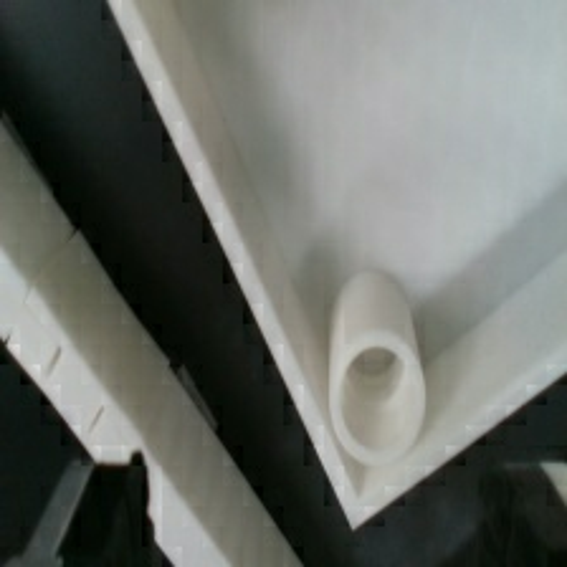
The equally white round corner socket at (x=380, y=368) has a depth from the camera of 17 cm.
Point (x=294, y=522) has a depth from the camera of 20 cm.
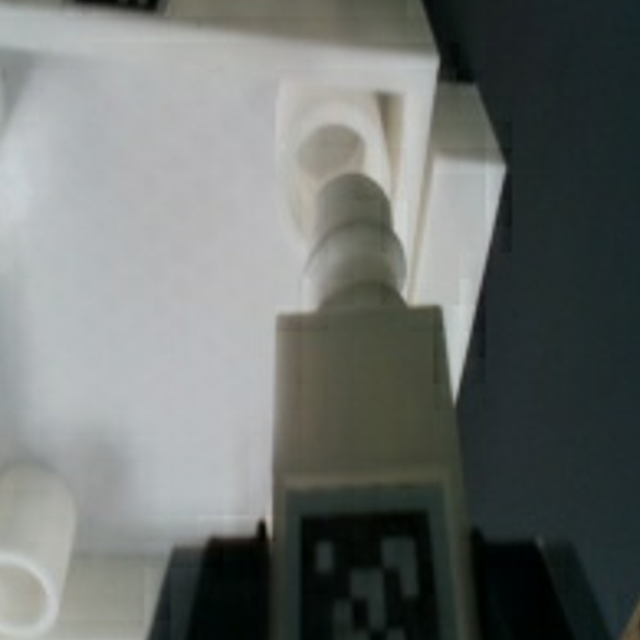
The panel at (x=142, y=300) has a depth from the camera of 19 cm.
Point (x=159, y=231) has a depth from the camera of 18 cm.
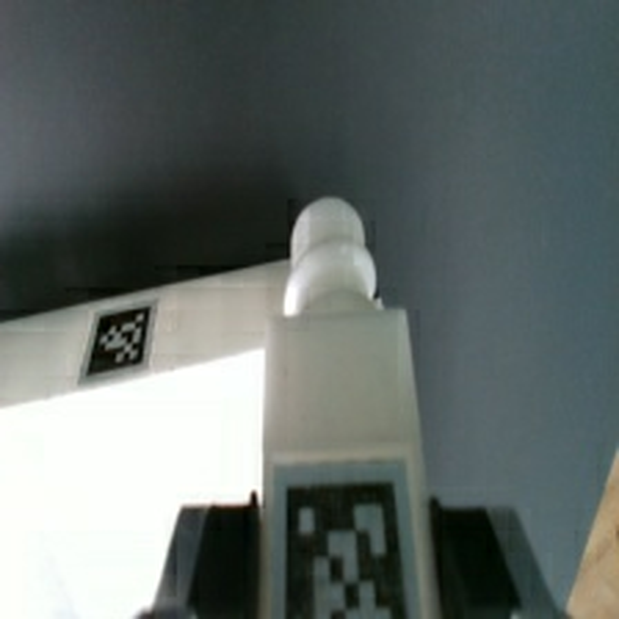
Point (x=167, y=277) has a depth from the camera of 18 cm.
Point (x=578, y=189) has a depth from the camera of 19 cm.
